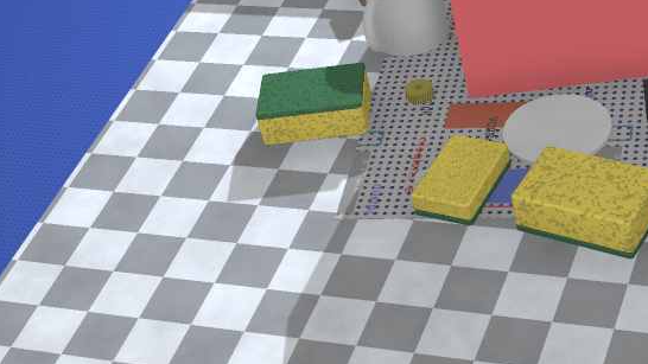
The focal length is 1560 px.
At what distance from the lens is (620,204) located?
50.02 inches

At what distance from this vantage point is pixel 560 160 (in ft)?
4.356

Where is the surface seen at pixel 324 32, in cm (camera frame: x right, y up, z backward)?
(0.1, 15.5, -162.3)

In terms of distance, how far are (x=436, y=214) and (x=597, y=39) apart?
0.233m

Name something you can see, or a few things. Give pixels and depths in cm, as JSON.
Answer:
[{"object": "coaster", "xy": [557, 126], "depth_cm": 142.2}, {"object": "sponge", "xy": [589, 202], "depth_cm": 128.1}]

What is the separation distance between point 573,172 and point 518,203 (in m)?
0.055

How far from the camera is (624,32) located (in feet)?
4.676

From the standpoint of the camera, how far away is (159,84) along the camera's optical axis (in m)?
1.613

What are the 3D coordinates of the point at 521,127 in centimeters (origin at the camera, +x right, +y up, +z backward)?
(18.2, 5.0, -143.1)

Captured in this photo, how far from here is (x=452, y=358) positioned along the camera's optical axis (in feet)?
4.056

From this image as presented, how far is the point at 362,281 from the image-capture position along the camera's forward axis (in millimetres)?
1326

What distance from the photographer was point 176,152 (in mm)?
1520

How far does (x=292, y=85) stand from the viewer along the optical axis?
58.94 inches
